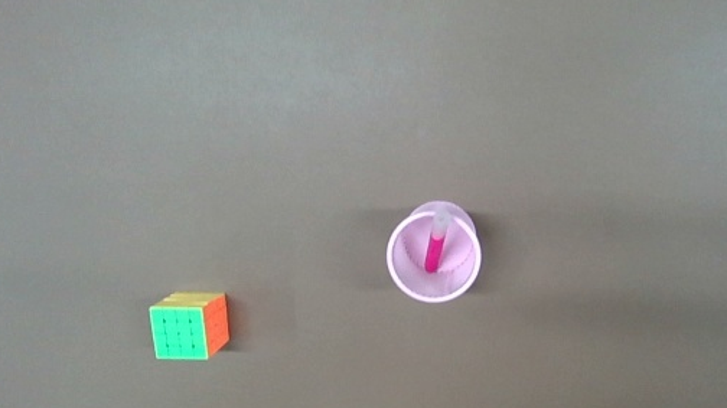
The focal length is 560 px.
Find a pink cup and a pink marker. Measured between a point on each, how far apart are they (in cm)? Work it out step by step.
Pink cup: pixel (403, 268), depth ≈ 57.8 cm
Pink marker: pixel (440, 218), depth ≈ 55.5 cm
Offset in the image plane ≈ 6.3 cm
Depth offset = 57.8 - 55.5 = 2.3 cm
Distance = √(offset in the image plane² + depth offset²) = √(6.3² + 2.3²) = 6.7 cm
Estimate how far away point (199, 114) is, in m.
0.612
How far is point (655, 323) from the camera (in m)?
0.648
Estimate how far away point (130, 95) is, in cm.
61.0
